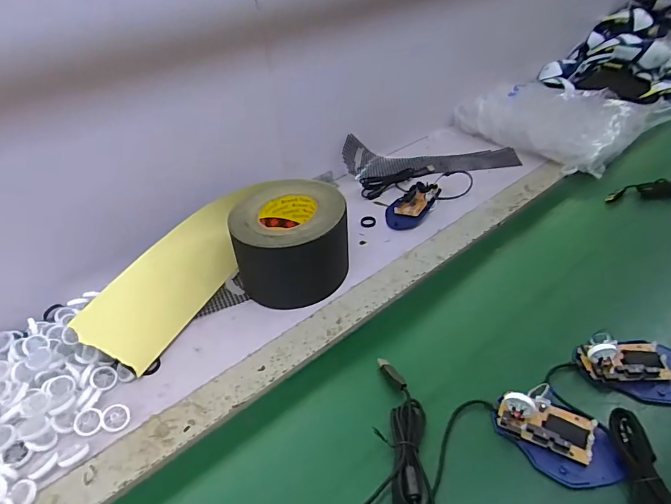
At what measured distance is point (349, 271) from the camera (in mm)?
615

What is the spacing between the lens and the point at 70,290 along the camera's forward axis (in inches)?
22.79

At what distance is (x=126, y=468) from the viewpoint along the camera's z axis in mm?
408

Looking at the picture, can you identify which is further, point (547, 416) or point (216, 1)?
point (216, 1)

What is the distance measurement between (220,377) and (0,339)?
0.919 ft

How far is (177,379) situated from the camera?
0.49 metres

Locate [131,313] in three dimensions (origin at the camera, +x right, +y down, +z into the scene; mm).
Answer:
(-243, 73, 512)

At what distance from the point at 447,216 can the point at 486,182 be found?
13.9 cm

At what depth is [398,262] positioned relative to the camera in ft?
2.04

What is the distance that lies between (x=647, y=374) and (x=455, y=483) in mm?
232

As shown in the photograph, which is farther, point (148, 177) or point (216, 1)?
point (148, 177)

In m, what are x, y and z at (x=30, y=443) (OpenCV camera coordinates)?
(-0.299, 0.187, 0.421)

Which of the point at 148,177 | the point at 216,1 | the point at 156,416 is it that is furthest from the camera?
the point at 148,177

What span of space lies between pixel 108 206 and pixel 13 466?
317mm

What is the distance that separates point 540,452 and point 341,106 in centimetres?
59.3

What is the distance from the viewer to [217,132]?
0.65m

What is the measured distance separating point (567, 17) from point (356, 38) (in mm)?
739

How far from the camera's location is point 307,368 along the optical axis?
1.597 ft

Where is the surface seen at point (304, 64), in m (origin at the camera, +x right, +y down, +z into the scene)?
(-0.049, -0.292, 0.670)

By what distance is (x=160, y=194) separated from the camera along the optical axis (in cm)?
63.1

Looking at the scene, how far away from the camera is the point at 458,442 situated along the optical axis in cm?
40.0

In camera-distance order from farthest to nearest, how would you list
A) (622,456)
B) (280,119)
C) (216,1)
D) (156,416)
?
1. (280,119)
2. (216,1)
3. (156,416)
4. (622,456)
